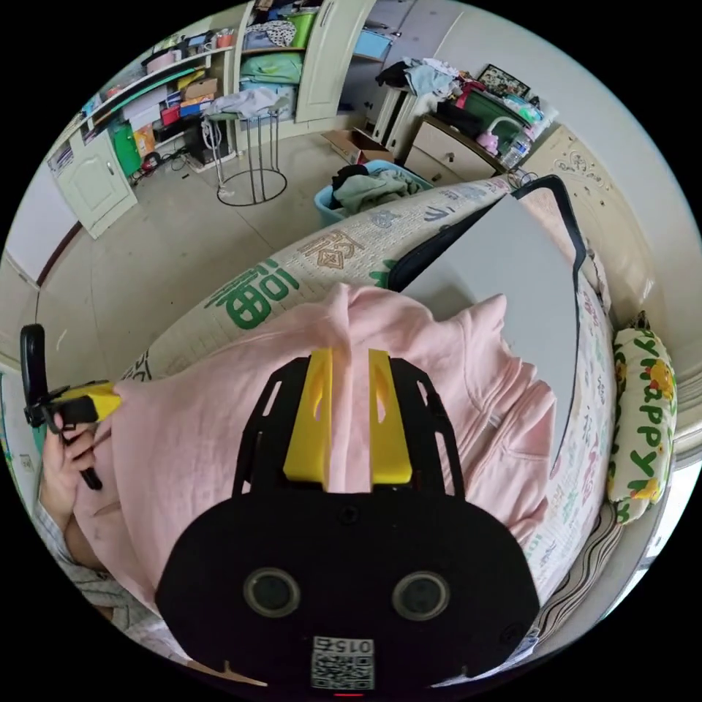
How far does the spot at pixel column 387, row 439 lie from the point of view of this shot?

approximately 69mm

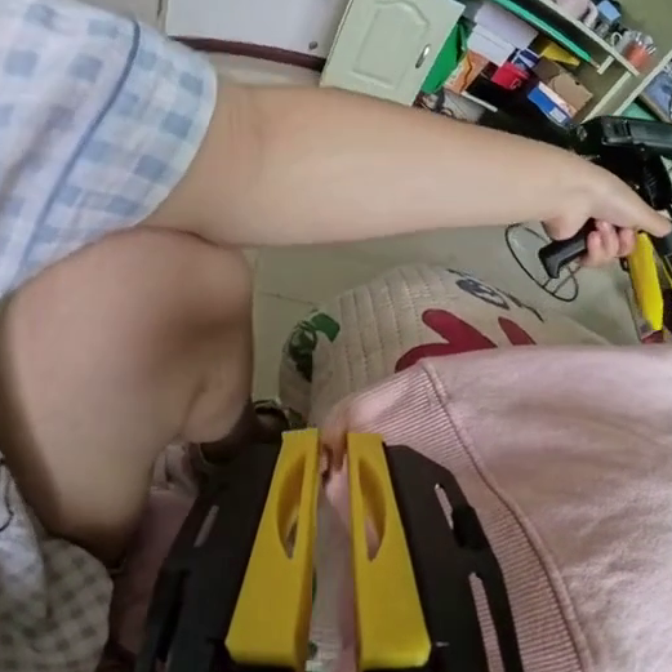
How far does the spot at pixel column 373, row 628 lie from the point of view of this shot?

approximately 50mm

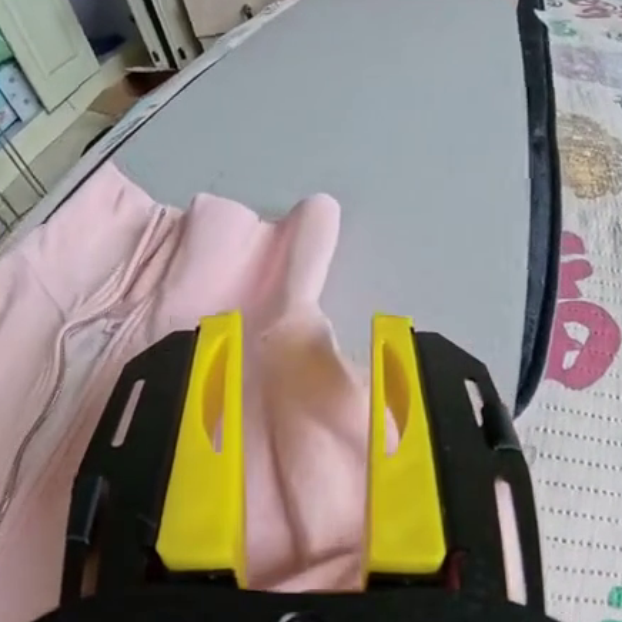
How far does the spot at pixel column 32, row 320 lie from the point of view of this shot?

approximately 274mm

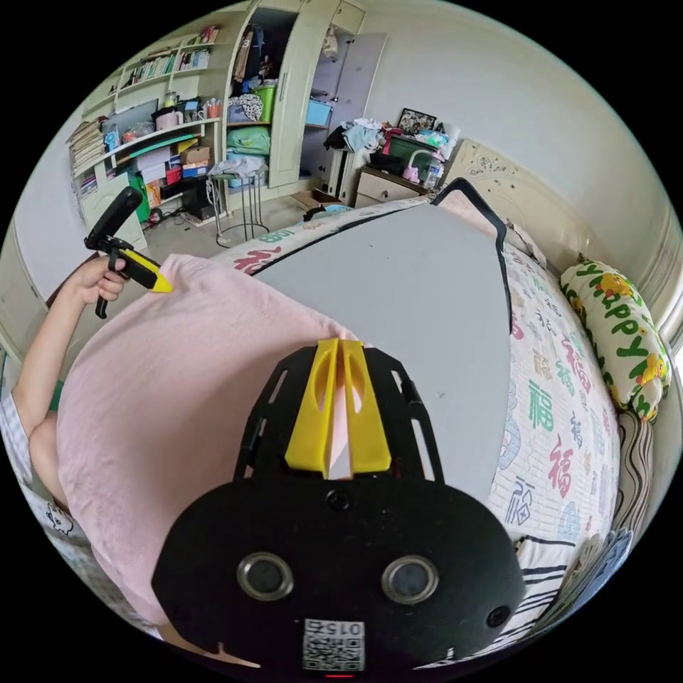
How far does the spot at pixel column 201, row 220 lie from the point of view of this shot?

approximately 1264mm

